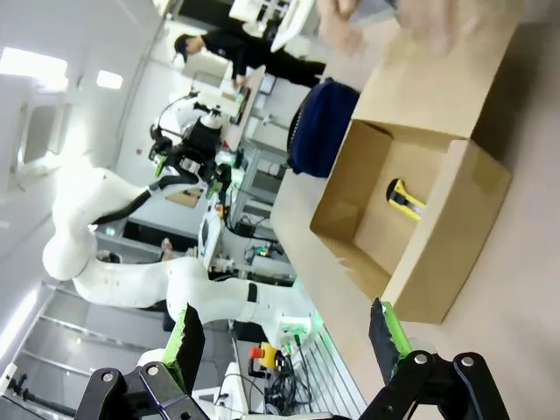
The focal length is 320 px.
<question>Length of the straight line joining the surface at (56,158) and the surface at (59,367) (cm)?</question>
<answer>213</answer>
<question>camera to the surface at (59,367) longer than camera to the surface at (36,262)? Yes or no?</question>
<answer>no</answer>
<question>how far away is the surface at (102,381) from the camera in this shot
(Unit: cm)</question>
<answer>9</answer>
